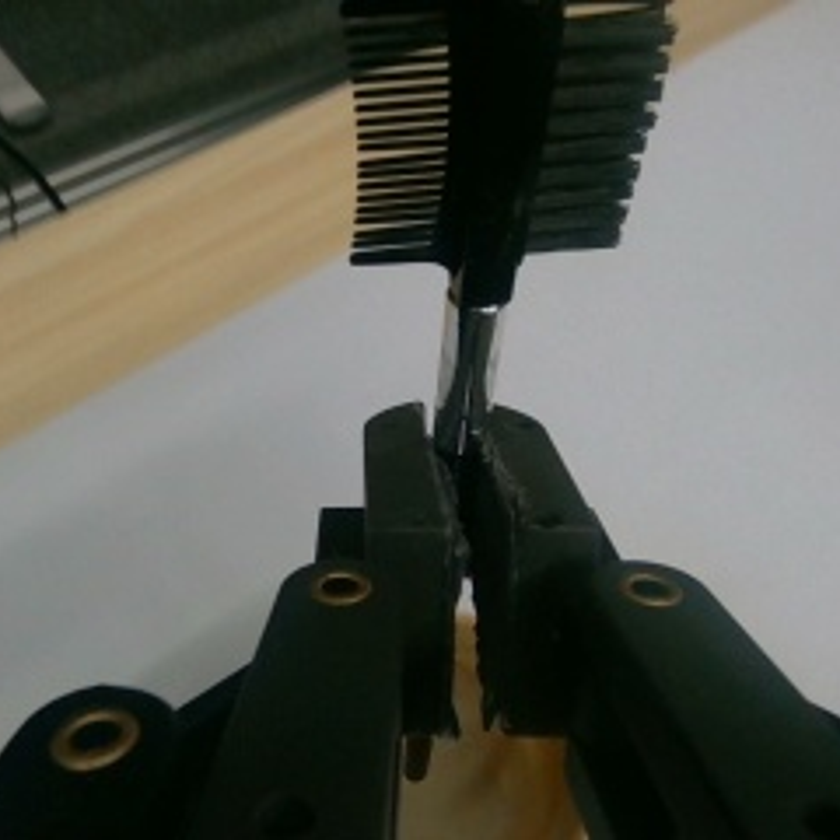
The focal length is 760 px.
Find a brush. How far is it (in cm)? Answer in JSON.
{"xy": [509, 85], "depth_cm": 7.5}
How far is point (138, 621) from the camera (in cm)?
24.4
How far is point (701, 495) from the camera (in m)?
0.293
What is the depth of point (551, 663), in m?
0.082
